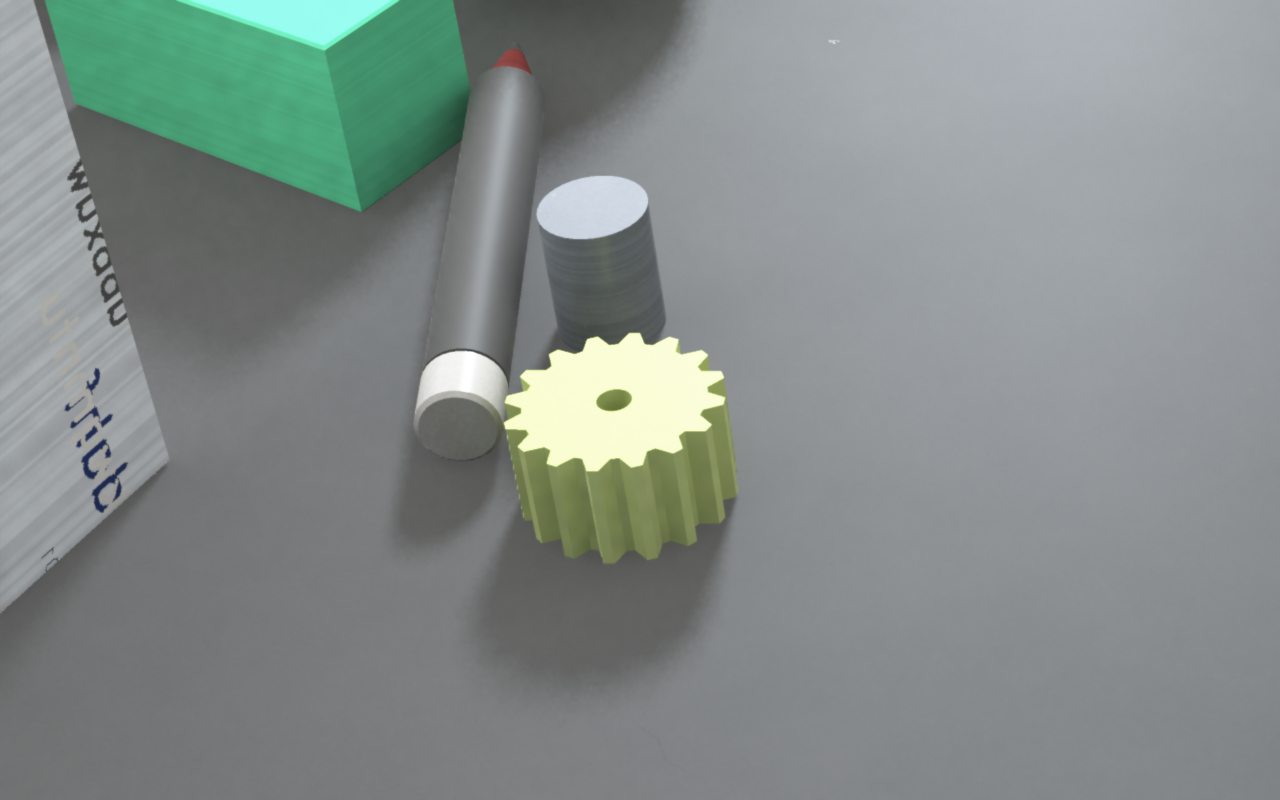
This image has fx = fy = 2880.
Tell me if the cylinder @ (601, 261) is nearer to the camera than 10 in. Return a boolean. false
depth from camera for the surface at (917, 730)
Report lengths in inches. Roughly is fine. 20 in
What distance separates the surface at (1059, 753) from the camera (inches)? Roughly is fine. 19 in
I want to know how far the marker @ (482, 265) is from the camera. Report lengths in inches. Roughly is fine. 24 in
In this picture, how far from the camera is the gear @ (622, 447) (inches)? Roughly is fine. 21 in
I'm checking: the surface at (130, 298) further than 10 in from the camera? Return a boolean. true
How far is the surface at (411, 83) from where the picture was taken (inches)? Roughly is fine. 26 in
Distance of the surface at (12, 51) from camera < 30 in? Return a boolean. true
